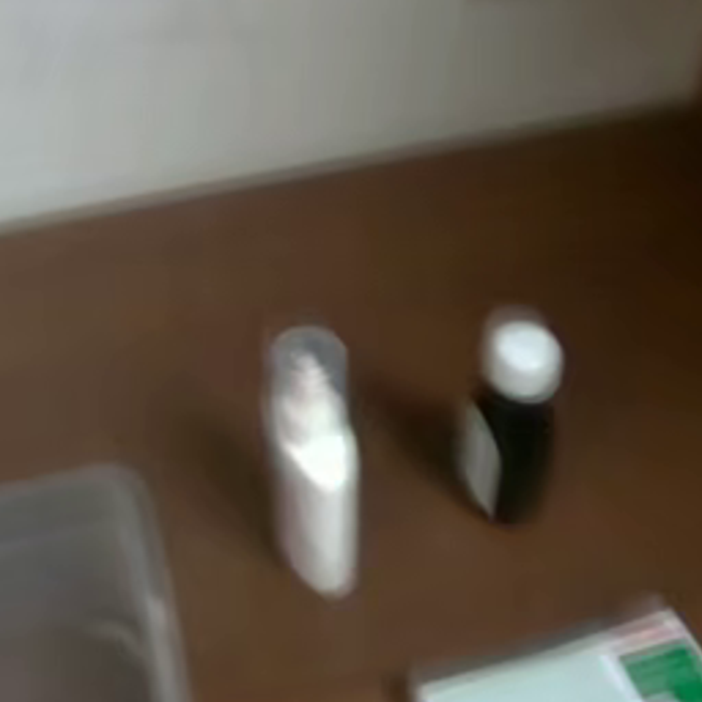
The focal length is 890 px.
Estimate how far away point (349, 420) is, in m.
0.523
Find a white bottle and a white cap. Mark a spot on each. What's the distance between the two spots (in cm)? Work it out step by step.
White bottle: at (311, 445), depth ≈ 38.3 cm
White cap: at (519, 357), depth ≈ 40.2 cm
Offset across the image ≈ 10.1 cm
Depth offset = 40.2 - 38.3 = 1.9 cm
Distance = sqrt(offset across the image^2 + depth offset^2) = sqrt(10.1^2 + 1.9^2) = 10.3 cm
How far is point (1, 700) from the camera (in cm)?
40.4
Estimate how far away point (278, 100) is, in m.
0.683
